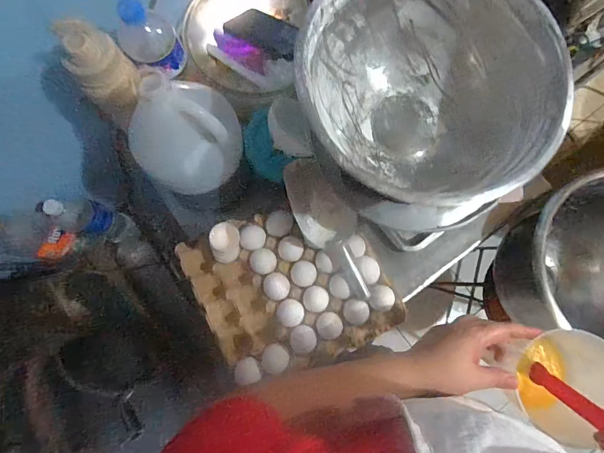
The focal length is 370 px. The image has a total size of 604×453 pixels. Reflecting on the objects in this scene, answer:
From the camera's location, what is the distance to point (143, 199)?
100.8cm

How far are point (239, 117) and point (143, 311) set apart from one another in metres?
0.653

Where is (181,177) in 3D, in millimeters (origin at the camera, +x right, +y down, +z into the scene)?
(-176, -72, 563)

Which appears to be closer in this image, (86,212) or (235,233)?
(235,233)

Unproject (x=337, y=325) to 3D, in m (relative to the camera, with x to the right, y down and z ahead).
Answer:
(0.059, 0.159, 0.596)

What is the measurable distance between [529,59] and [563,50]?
4.0 cm

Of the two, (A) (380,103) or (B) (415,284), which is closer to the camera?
(A) (380,103)

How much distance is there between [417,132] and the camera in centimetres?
54.2

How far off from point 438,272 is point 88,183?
80.8cm

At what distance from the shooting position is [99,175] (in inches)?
36.21

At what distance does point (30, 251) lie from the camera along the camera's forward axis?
2.782 feet

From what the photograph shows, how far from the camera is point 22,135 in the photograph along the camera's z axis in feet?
2.704

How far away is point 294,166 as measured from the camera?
0.576 meters

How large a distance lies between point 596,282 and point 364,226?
615 millimetres

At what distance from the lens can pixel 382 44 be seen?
52.2 centimetres

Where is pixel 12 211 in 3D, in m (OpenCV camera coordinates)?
(-0.591, -0.030, 0.810)

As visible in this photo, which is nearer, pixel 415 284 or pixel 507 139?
pixel 507 139

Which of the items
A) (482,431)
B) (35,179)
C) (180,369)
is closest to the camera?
(482,431)

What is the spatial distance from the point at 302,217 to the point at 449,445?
1.303 ft

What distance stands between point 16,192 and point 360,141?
72.7 centimetres

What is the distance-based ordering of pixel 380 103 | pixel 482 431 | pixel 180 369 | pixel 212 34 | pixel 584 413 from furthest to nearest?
pixel 180 369 > pixel 212 34 > pixel 380 103 > pixel 584 413 > pixel 482 431

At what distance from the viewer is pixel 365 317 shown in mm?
599

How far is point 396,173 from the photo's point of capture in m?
0.519
